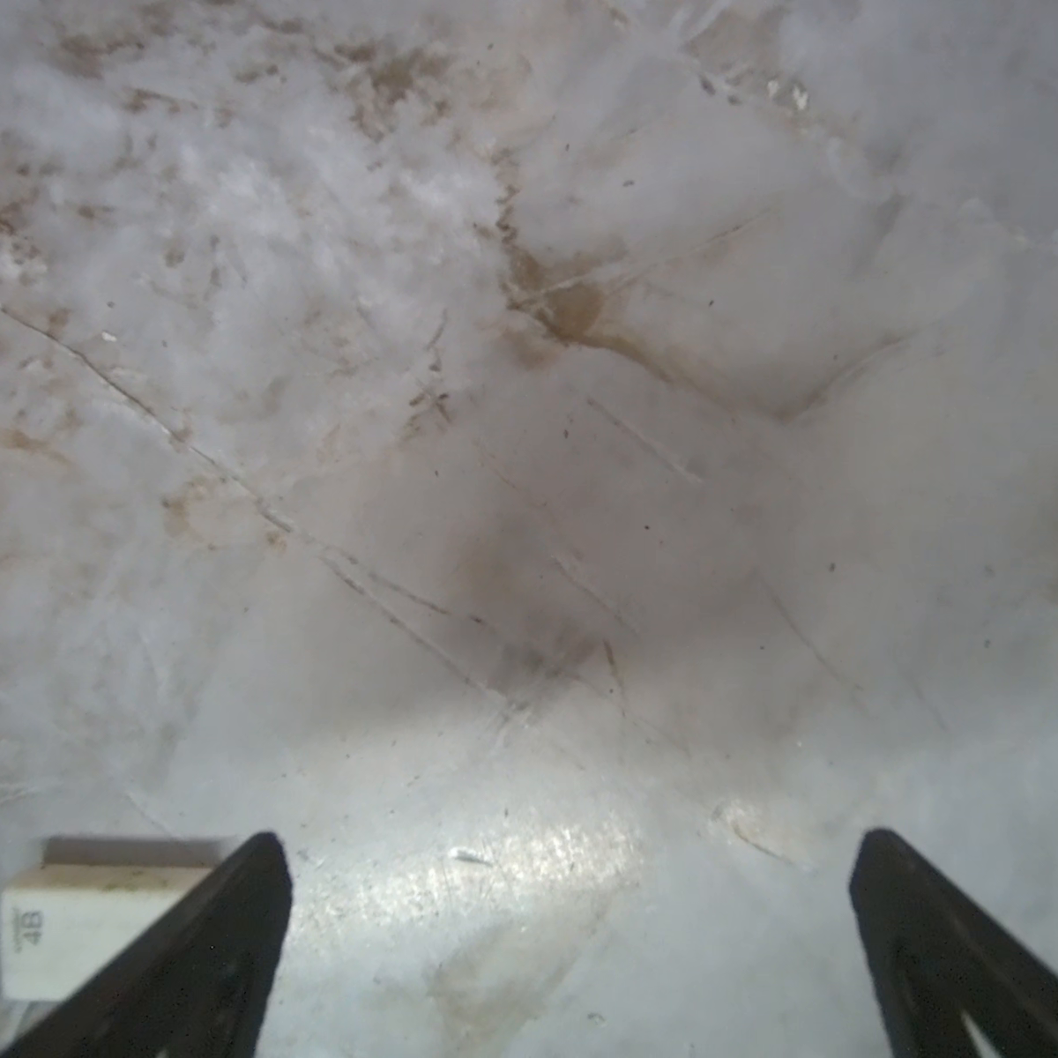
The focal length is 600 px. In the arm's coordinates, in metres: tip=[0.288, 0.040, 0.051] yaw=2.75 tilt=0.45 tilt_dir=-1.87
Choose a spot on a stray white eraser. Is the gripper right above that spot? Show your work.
Stray white eraser: pixel (72, 912)
Where the gripper would land: (587, 764)
Gap right in the picture ≈ -0.111 m
Gap up in the picture ≈ -0.029 m
Picture right, in the arm's axes = (cos(yaw), sin(yaw)) = (cos(2.75), sin(2.75)) = (-0.924, 0.382)
Picture up, in the arm's axes = (-sin(yaw), cos(yaw)) = (-0.382, -0.924)
Move = gap right × picture right + gap up × picture up = -0.111 × (-0.924, 0.382) + (-0.029) × (-0.382, -0.924) = (0.114, -0.016) m
Goal = tip + move = (0.288, 0.040) + (0.114, -0.016) = (0.402, 0.024) m
Length of the move = √(0.114² + (-0.016)²) = 0.115 m
Lined up (within 0.02 m)? 0.115 ≥ 0.02, so no
